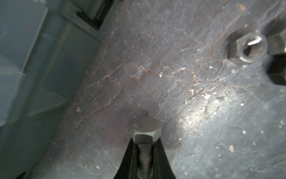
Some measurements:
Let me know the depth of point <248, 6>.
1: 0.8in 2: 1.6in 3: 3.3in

3

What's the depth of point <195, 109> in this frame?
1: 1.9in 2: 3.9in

2

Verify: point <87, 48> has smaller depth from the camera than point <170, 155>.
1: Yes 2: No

1

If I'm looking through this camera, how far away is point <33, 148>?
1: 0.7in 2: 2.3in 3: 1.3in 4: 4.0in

4

